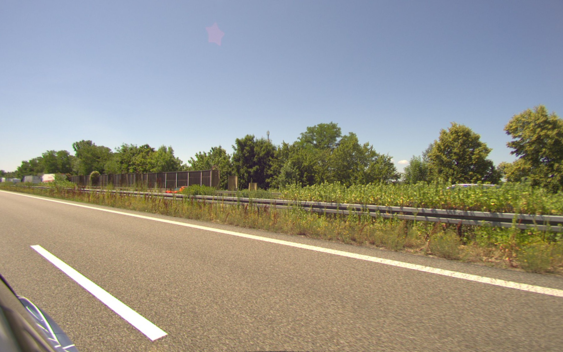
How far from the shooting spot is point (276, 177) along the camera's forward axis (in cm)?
4277

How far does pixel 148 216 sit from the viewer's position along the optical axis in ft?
38.9

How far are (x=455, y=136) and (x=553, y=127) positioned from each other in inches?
266

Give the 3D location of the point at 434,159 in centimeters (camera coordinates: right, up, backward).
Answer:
(1616, 160, -3014)

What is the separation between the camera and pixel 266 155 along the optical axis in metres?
45.4

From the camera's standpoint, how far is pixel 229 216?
37.7 feet

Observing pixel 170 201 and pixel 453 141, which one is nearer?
pixel 170 201

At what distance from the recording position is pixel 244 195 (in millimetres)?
11950

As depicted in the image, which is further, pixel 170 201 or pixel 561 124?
pixel 561 124

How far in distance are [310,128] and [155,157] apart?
1568 inches

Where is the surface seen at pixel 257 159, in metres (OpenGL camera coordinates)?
(-3.07, 2.35, -44.68)

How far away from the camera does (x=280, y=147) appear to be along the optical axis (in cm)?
4430

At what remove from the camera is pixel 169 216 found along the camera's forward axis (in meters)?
11.8

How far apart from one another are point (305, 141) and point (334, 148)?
4.49m

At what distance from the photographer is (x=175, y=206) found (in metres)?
13.3

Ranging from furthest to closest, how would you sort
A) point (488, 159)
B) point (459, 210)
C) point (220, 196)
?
1. point (488, 159)
2. point (220, 196)
3. point (459, 210)

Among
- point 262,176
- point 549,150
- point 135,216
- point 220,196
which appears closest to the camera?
point 135,216

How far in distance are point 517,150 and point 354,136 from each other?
813 inches

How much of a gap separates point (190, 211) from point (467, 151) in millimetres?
25989

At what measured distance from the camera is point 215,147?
5842 centimetres

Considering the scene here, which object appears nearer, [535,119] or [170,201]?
[170,201]

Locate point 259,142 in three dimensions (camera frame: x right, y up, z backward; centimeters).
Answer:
(-280, 502, -4664)

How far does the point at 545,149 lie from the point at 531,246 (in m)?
29.6
